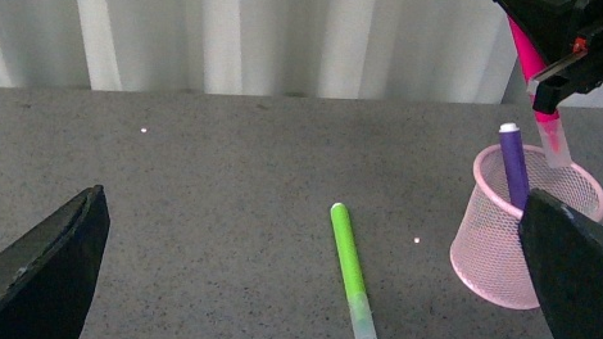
Would the hand remain short of the pink pen @ (x=552, y=135) following a 6in forward move along its axis? Yes or no?
Answer:
yes
In this wrist-cam shot, is the pink pen @ (x=552, y=135) right of the fingers? Yes or no?
Answer:
yes
